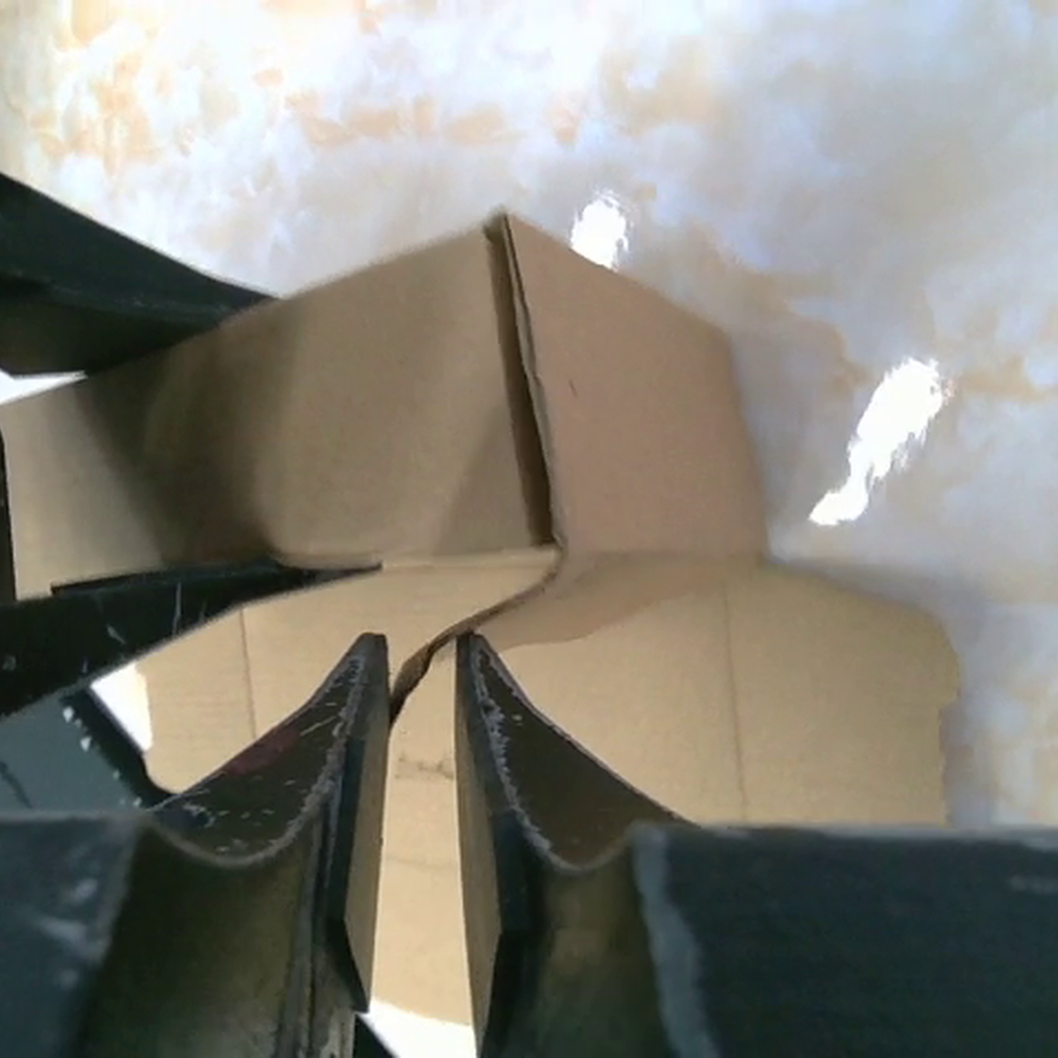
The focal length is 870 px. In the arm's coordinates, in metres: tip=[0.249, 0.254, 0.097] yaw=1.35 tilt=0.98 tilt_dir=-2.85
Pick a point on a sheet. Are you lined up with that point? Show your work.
Sheet: pixel (799, 706)
Spot straight below the gripper: (592, 609)
Offset right in the image ≈ 0.043 m
Offset up in the image ≈ -0.020 m
Image right, in the arm's axes = (cos(yaw), sin(yaw)) = (cos(1.35), sin(1.35)) = (0.219, 0.976)
Image up, in the arm's axes = (-sin(yaw), cos(yaw)) = (-0.976, 0.219)
Move = offset right * image right + offset up * image up = 0.043 * (0.219, 0.976) + (-0.020) * (-0.976, 0.219) = (0.029, 0.038) m
Target = tip + move = (0.249, 0.254) + (0.029, 0.038) = (0.278, 0.292) m
Length of the move = sqrt(0.029^2 + 0.038^2) = 0.048 m
Lined up (within 0.02 m)? 0.048 >= 0.02, so no
